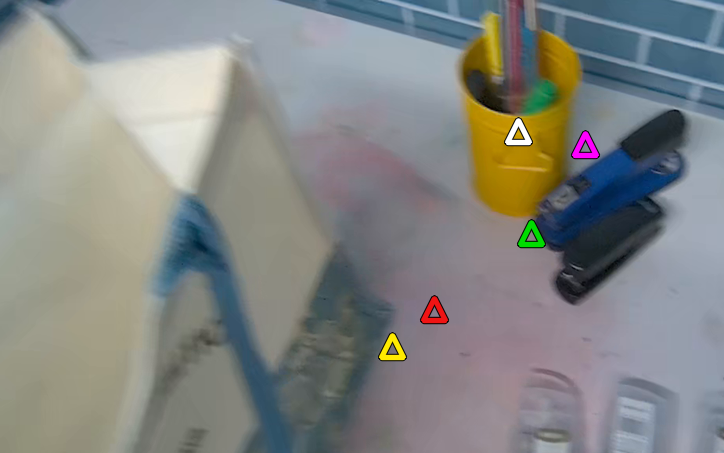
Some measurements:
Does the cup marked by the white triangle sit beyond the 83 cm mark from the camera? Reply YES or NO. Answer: NO
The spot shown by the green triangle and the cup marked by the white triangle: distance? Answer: 10.2 cm
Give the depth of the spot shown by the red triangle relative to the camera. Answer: 42.6 cm
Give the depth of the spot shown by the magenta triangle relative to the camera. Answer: 48.1 cm
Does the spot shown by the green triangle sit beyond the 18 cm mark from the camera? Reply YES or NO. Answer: YES
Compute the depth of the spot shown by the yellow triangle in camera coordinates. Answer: 41.9 cm
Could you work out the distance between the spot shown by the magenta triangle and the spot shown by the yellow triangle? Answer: 25.7 cm
